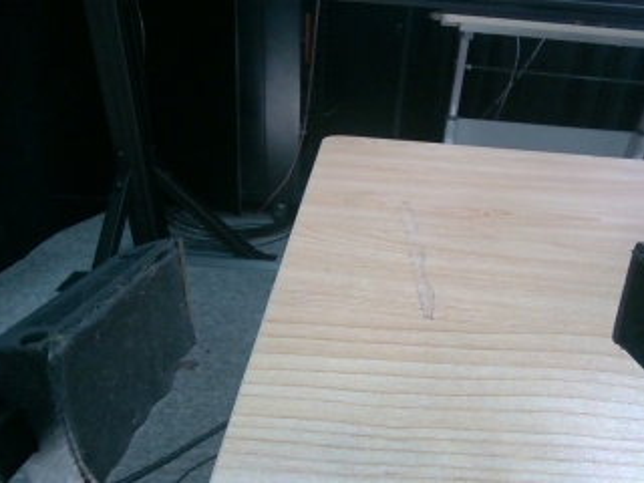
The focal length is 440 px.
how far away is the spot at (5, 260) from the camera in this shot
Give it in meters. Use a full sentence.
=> The spot at (5, 260) lies at roughly 1.174 meters from the camera.
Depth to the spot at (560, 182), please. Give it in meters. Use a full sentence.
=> The camera sees the spot at (560, 182) at a depth of 0.412 meters.
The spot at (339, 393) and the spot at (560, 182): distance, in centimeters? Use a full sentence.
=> The distance separating the spot at (339, 393) and the spot at (560, 182) is roughly 34.9 centimeters.
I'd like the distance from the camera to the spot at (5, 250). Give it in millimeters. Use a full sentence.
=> The estimated depth of the spot at (5, 250) from the camera is 1166 millimeters.
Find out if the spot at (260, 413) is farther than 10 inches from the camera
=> no
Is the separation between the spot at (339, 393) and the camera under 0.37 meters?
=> yes
